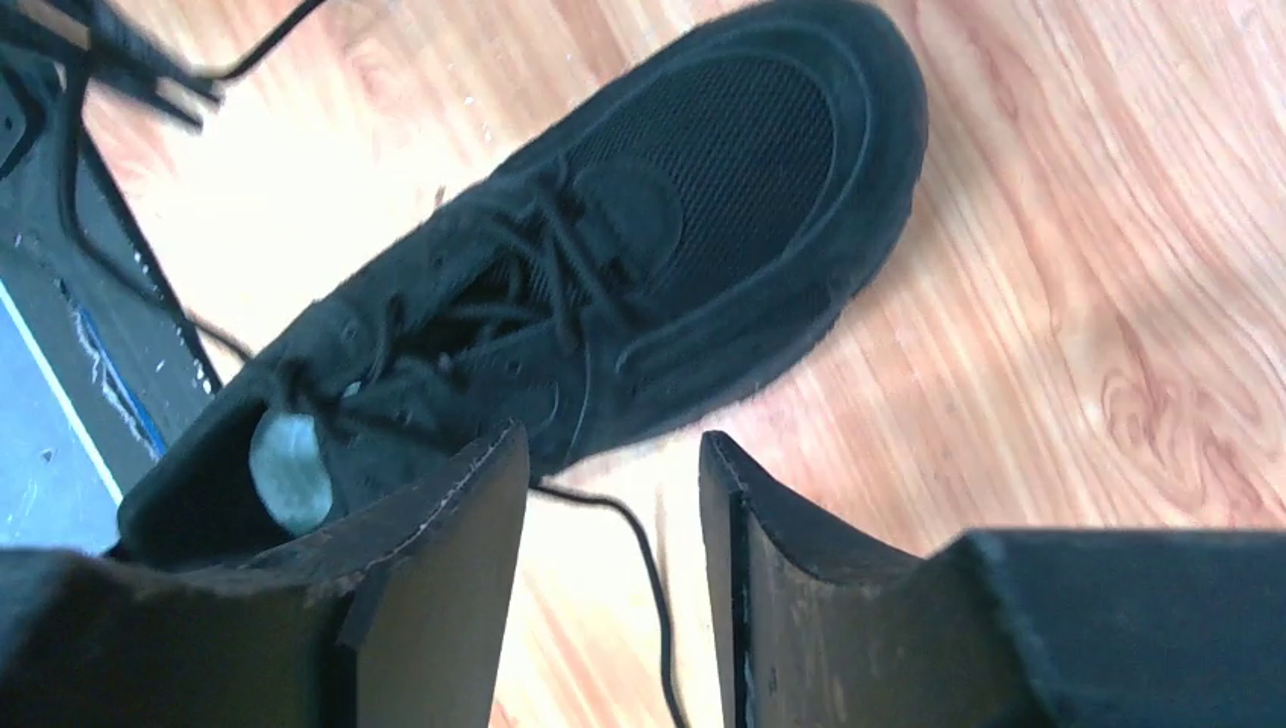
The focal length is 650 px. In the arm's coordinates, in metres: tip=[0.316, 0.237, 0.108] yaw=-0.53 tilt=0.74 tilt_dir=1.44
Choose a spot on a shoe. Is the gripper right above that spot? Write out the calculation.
Shoe: at (631, 276)
Where the gripper would land: (664, 395)
Offset right in the image ~ -0.002 m
Offset up in the image ~ 0.035 m
Image right, in the arm's axes = (cos(yaw), sin(yaw)) = (cos(-0.53), sin(-0.53)) = (0.863, -0.506)
Image up, in the arm's axes = (-sin(yaw), cos(yaw)) = (0.506, 0.863)
Move = offset right * image right + offset up * image up = -0.002 * (0.863, -0.506) + 0.035 * (0.506, 0.863) = (0.016, 0.031) m
Target = tip + move = (0.316, 0.237) + (0.016, 0.031) = (0.332, 0.268) m
Distance to move = sqrt(0.016**2 + 0.031**2) = 0.035 m
Lined up (within 0.02 m)? 0.035 >= 0.02, so no
